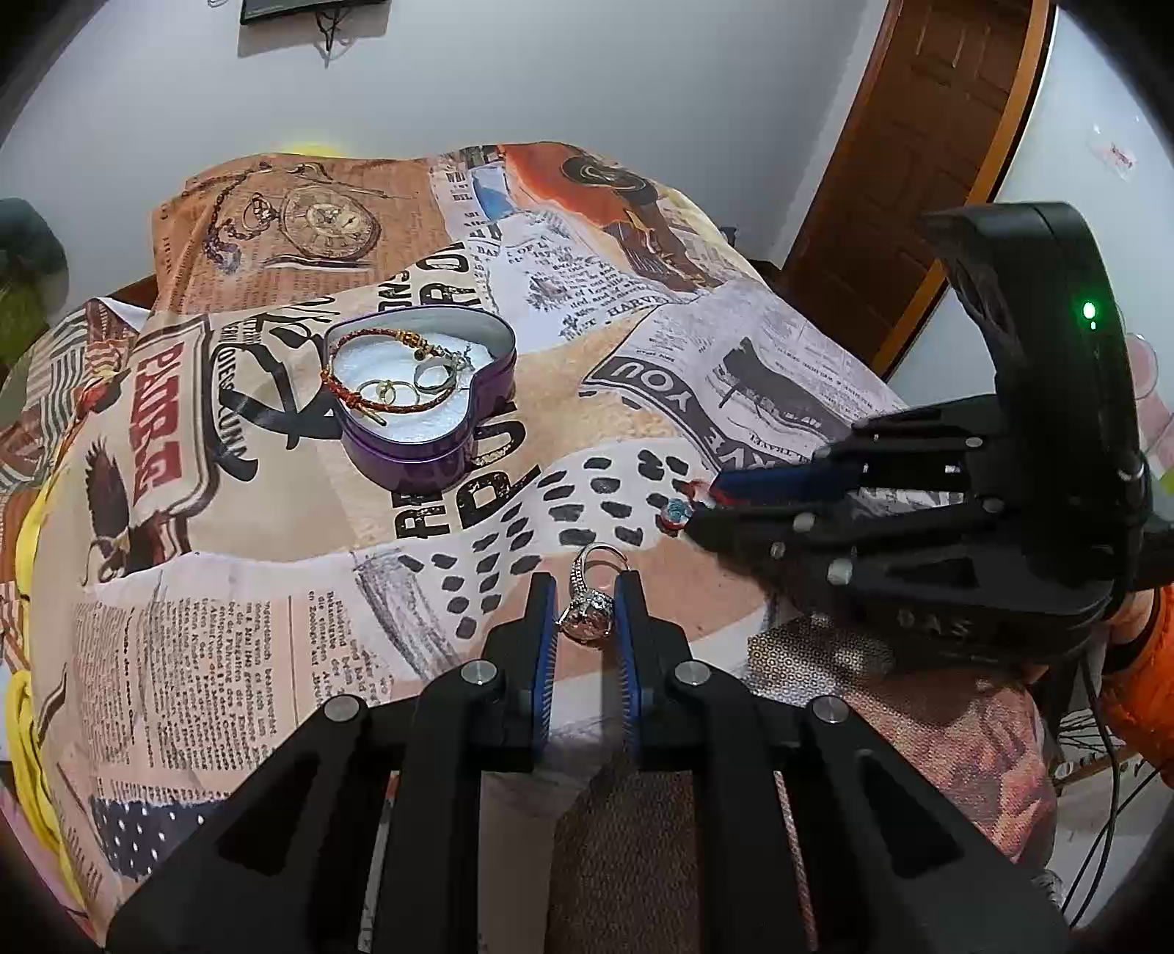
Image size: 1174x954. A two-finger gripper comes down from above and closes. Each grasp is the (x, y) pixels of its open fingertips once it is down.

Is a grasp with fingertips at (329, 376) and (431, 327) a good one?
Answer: No

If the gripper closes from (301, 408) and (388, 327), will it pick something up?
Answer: No

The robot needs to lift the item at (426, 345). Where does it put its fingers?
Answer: [[316, 346], [389, 381]]

